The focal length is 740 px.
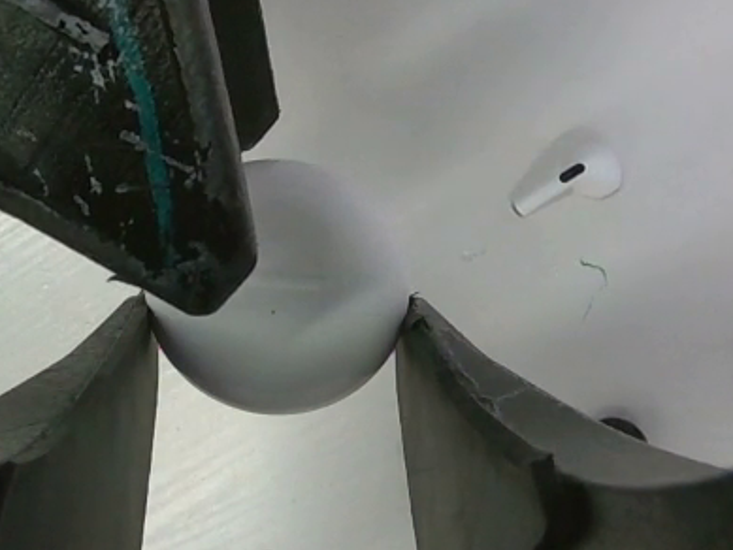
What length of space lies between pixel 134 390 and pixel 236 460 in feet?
0.439

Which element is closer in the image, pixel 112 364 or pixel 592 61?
pixel 112 364

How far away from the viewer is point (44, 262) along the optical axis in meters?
0.232

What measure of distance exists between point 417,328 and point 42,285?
0.512ft

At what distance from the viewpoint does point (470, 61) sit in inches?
9.07

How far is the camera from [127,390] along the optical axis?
0.106 metres

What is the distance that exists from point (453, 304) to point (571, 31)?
92 mm

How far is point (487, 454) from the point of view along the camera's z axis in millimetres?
82

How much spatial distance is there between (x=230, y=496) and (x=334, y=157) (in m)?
0.114

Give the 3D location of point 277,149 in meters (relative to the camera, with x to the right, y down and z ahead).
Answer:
(-0.028, -0.040, 0.231)

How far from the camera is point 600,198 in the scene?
23.4 cm

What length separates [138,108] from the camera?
3.11 inches

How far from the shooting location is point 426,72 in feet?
0.755

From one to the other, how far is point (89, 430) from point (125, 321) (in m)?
0.042

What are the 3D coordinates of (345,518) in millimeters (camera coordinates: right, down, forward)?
(-7, 77, 239)

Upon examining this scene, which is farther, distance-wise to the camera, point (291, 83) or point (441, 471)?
point (291, 83)

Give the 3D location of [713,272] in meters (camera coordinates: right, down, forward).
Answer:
(0.105, -0.001, 0.236)

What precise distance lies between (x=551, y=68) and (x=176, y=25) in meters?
0.178

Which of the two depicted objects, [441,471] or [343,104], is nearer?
[441,471]

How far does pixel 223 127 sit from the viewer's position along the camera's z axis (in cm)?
8.3

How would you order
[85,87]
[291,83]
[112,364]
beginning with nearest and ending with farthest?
[85,87]
[112,364]
[291,83]

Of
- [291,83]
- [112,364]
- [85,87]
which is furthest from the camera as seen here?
[291,83]

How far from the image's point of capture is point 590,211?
234 millimetres
